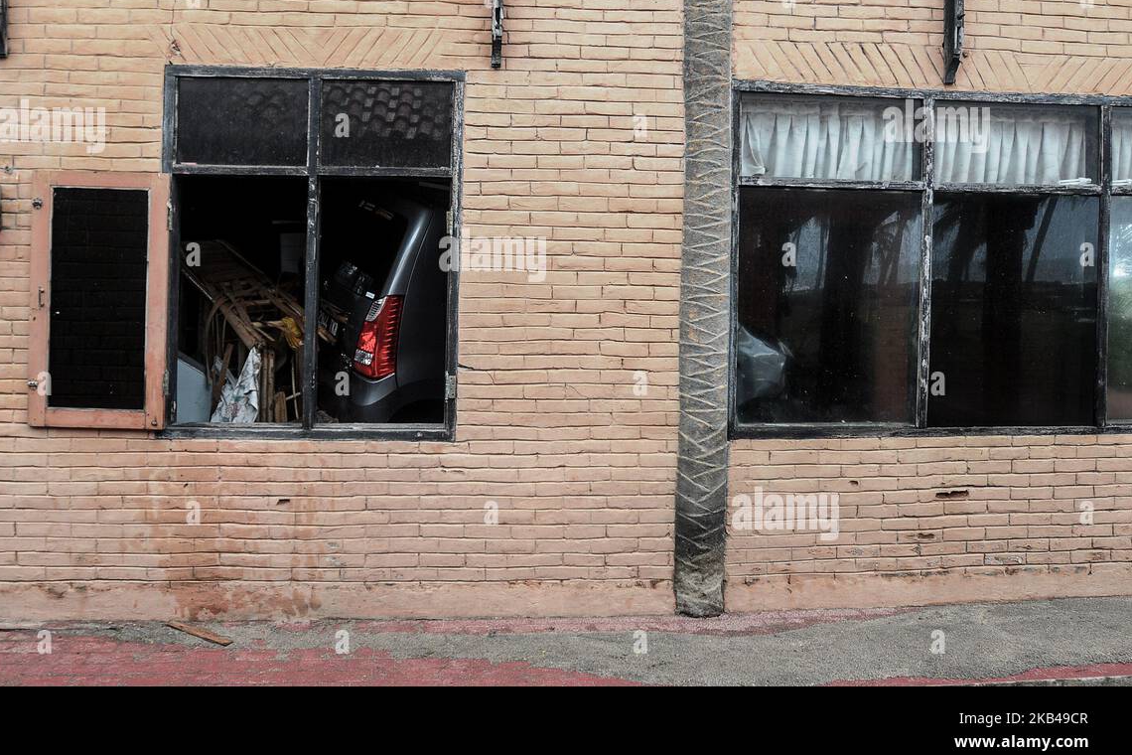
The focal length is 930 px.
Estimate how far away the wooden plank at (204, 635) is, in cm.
499.6
